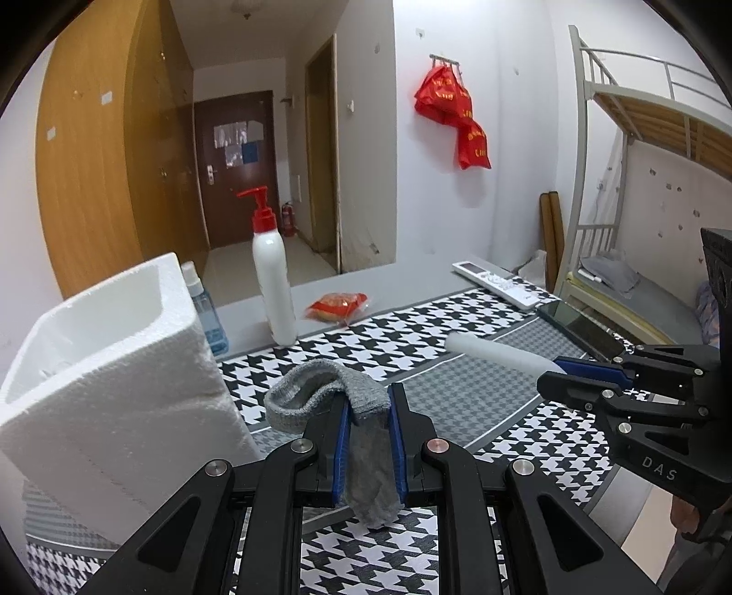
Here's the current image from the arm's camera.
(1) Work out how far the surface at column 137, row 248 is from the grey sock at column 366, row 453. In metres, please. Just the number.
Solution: 1.391
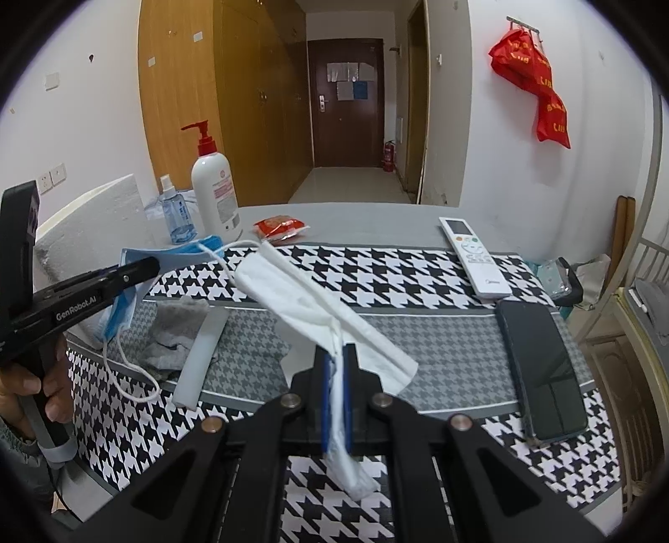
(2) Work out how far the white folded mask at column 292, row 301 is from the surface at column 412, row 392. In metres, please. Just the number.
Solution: 0.124
